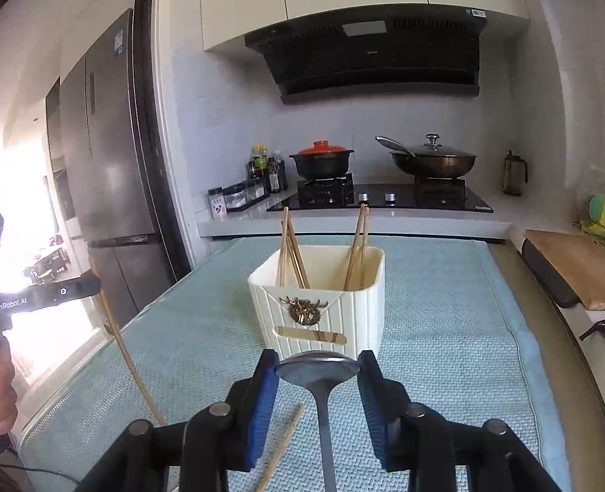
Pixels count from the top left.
[request] checking depth order, the metal spoon at 321,369 or the wok at 434,160 nearer the camera?
[reply] the metal spoon
[request] distance from the fridge at 109,150 to the metal spoon at 321,369 (centimetres)?
[reply] 129.9 cm
[request] Give me the direct distance from the wok at 434,160 to the holder at 357,313. Report lengths in centimetres.
[reply] 70.5 cm
[request] How far is the red-lidded pot at 322,157 located from the stove at 379,200 (centimetres)?
[reply] 26.6 cm
[request] How far is the surface at 468,391 located from the surface at 496,248 (centimetres)?
[reply] 49.5 cm
[request] how about the stove at 379,200, is it farther than 50 cm from the camera
[reply] yep
